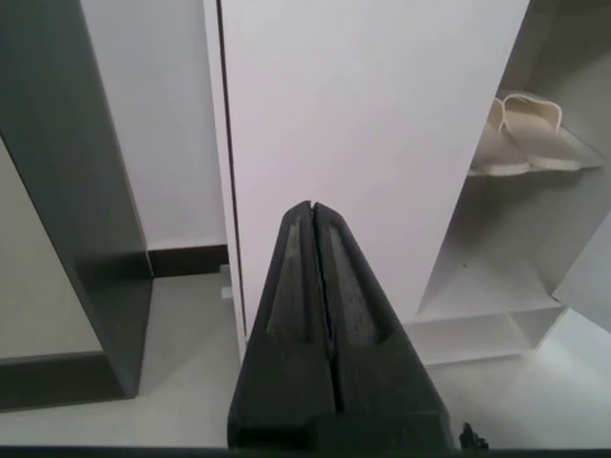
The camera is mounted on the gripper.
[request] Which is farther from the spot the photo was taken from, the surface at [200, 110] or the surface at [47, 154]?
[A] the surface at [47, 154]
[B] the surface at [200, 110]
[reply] B
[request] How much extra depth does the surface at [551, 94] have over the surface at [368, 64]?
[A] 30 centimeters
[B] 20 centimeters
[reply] A
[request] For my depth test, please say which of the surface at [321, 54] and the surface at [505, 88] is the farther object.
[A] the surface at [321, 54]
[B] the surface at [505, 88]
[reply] B
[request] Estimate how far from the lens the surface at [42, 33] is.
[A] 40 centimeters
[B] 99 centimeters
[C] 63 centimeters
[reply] A
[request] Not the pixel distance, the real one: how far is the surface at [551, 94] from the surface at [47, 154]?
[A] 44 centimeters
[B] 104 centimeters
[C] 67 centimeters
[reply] C
